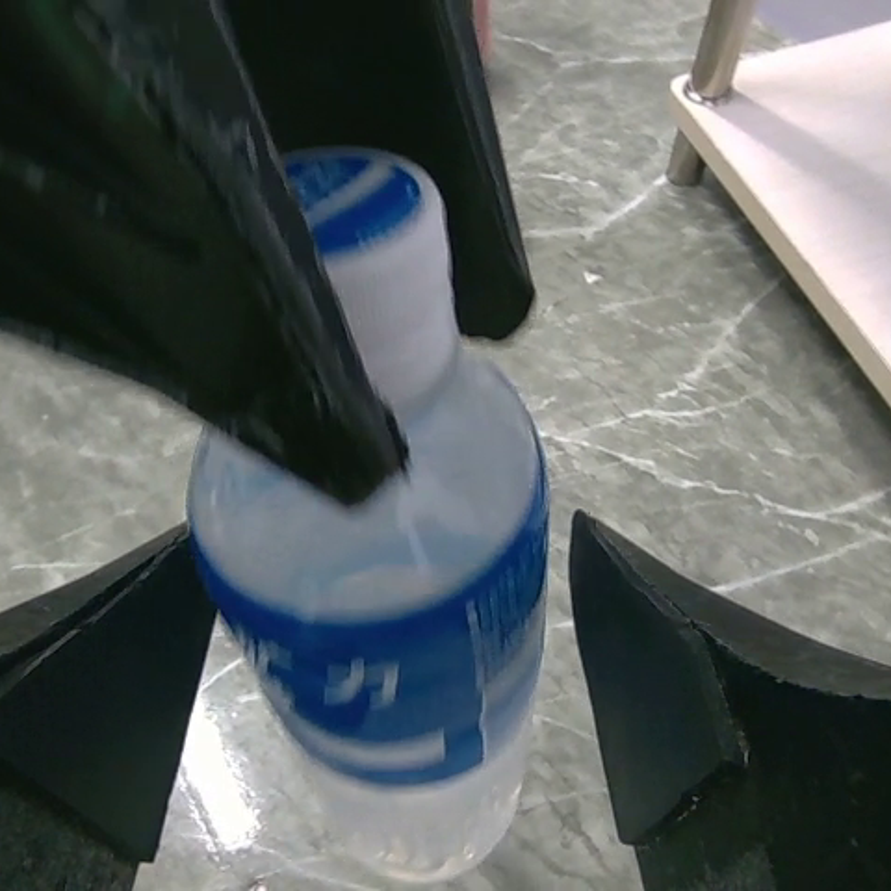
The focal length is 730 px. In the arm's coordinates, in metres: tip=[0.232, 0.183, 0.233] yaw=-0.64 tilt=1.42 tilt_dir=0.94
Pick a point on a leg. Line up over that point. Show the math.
Leg: at (685, 166)
Where the gripper would land: (390, 532)
Offset right in the picture ≈ 0.167 m
Offset up in the picture ≈ 0.354 m
Picture right, in the arm's axes = (cos(yaw), sin(yaw)) = (cos(-0.64), sin(-0.64)) = (0.802, -0.597)
Picture up, in the arm's axes = (-sin(yaw), cos(yaw)) = (0.597, 0.802)
Move = offset right * picture right + offset up * picture up = 0.167 * (0.802, -0.597) + 0.354 * (0.597, 0.802) = (0.345, 0.184) m
Goal = tip + move = (0.232, 0.183) + (0.345, 0.184) = (0.577, 0.367) m
Distance to move = sqrt(0.345^2 + 0.184^2) = 0.391 m
Lined up before the move (within 0.02 m)? 0.391 >= 0.02, so no
